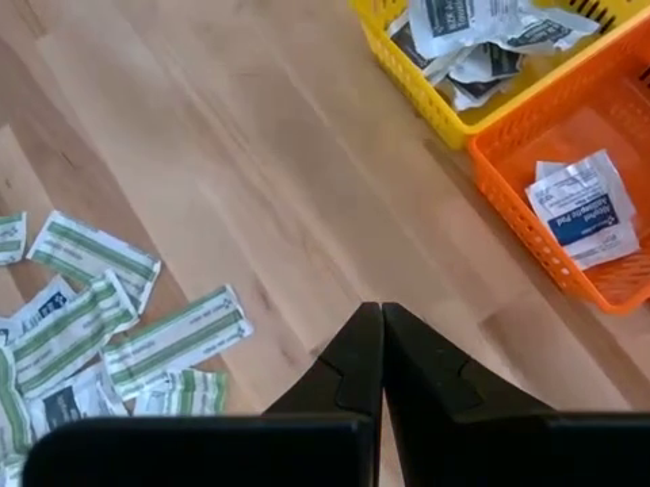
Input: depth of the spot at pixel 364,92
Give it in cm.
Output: Maybe 29.5 centimetres.
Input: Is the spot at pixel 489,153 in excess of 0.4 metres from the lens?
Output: Nope.
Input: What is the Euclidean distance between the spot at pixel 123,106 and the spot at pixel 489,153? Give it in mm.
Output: Around 248 millimetres.
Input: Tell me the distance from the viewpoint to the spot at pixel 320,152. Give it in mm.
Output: 289 millimetres or so.
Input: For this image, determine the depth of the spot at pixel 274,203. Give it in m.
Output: Approximately 0.285 metres.
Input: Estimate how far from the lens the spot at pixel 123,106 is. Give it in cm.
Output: Depth: 31.0 centimetres.
